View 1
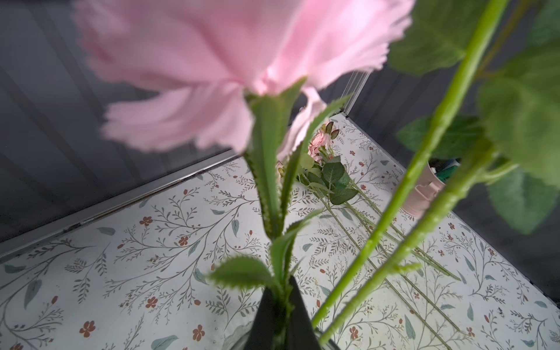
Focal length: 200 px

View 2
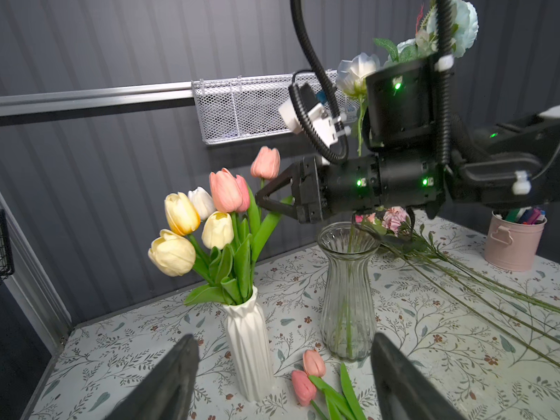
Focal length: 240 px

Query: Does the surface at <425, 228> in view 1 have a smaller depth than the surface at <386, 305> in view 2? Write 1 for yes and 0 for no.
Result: 1
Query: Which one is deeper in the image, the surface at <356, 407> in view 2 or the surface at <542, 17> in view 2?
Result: the surface at <542, 17> in view 2
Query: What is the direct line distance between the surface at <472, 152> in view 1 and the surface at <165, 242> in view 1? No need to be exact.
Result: about 394 millimetres
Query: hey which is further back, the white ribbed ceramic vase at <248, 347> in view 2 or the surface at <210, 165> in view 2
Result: the surface at <210, 165> in view 2
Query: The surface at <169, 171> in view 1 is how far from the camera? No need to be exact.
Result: about 406 millimetres
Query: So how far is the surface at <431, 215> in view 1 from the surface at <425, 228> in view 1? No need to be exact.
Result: about 6 millimetres
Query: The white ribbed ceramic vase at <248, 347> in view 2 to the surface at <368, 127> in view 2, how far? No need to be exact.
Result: about 313 millimetres
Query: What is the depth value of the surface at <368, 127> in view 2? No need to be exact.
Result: about 243 millimetres
